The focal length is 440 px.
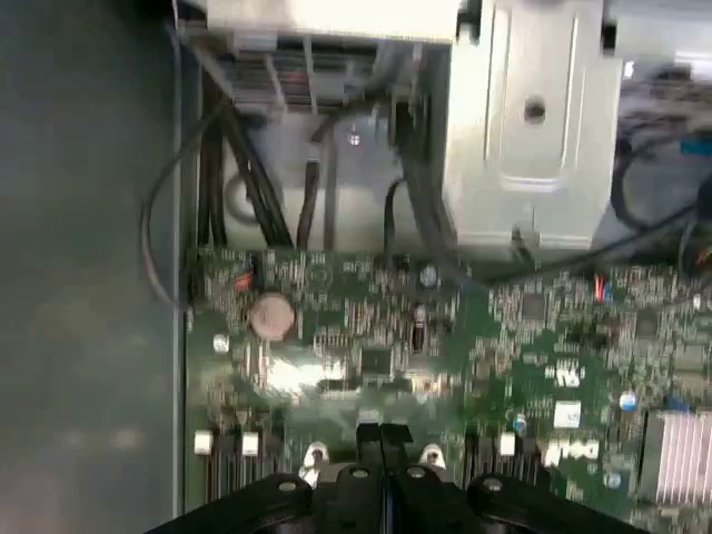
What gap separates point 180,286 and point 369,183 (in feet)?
0.330

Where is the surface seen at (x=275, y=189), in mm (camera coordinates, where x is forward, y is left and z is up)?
(215, 38, 41)

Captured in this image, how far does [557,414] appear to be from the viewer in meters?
0.218

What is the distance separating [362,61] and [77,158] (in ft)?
0.287

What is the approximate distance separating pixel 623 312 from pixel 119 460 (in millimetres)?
227

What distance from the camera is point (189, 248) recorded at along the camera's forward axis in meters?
0.204

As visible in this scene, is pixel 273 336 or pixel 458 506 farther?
pixel 273 336

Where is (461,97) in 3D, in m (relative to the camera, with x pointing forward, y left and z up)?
(0.118, -0.029, 0.047)

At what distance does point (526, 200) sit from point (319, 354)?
0.401ft

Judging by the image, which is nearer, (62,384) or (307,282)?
(62,384)

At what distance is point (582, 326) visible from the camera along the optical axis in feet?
0.703

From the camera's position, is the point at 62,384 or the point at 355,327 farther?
the point at 355,327

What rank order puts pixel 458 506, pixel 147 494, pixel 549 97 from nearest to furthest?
pixel 458 506
pixel 549 97
pixel 147 494

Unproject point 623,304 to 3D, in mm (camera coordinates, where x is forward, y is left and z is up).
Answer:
(215, -132, -15)

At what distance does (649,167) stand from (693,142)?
0.022 meters

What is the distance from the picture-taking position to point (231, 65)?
14.4 cm

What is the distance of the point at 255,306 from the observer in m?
0.200

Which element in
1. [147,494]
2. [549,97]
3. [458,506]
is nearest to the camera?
[458,506]

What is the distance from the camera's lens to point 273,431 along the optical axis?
0.659 ft

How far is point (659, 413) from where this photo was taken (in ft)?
0.712

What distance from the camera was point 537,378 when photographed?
21.6 cm

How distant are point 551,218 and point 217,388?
16.2 cm

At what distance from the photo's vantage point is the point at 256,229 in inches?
8.52
